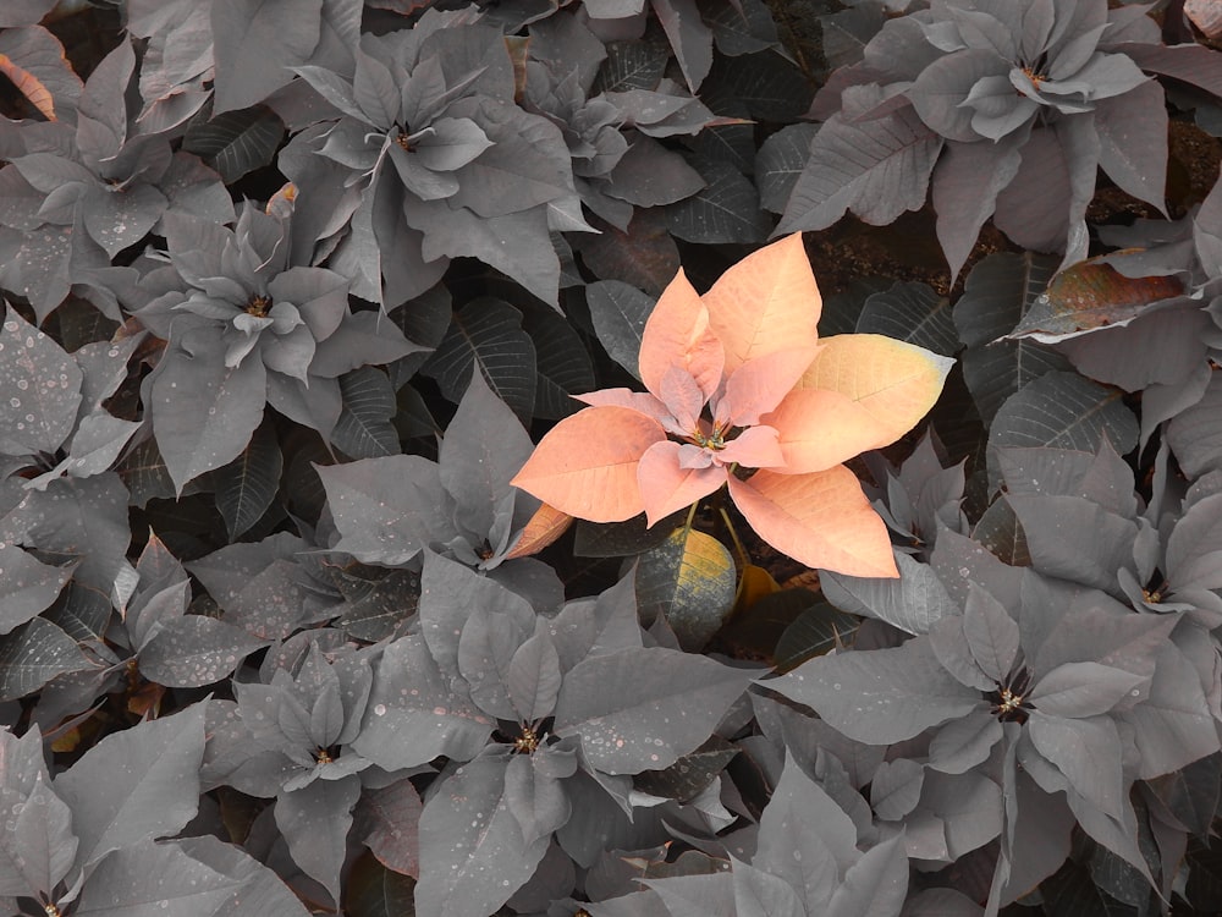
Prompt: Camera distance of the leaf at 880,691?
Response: 743mm

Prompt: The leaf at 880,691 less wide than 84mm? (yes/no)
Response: yes

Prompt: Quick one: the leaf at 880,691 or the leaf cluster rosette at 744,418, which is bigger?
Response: the leaf cluster rosette

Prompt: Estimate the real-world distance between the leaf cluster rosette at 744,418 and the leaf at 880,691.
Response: 138mm

